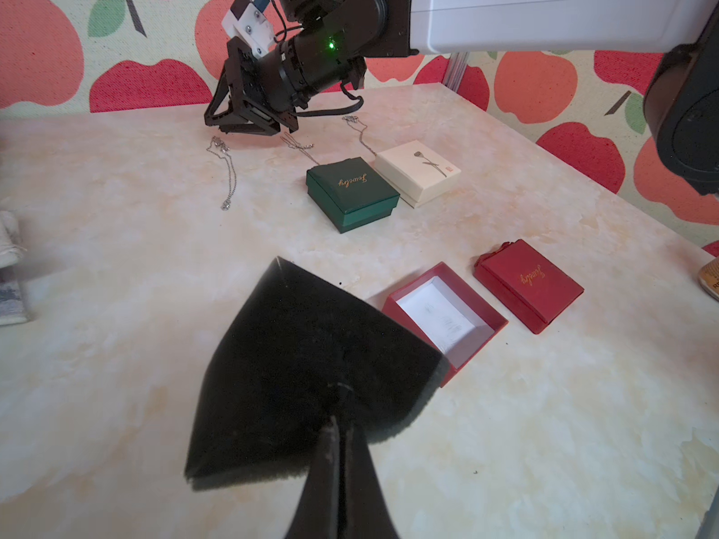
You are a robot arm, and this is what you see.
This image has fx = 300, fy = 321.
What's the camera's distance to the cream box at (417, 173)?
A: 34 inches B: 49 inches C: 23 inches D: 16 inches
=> D
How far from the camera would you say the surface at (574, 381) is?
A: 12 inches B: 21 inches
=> A
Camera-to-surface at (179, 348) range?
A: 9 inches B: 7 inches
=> A
